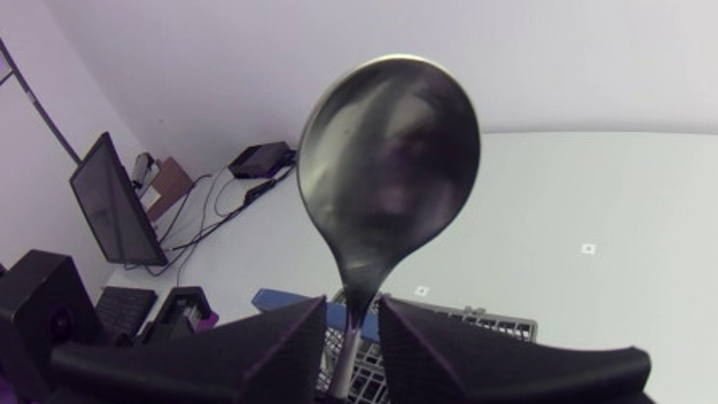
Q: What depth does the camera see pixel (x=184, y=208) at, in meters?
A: 1.338 meters
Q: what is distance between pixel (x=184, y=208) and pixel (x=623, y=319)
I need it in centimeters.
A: 142.7 centimeters
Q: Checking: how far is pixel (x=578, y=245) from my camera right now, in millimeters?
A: 409 millimeters
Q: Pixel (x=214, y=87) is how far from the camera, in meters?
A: 1.197 meters
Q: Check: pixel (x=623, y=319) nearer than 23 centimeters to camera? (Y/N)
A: N
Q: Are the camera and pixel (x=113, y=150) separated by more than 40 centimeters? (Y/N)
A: Y
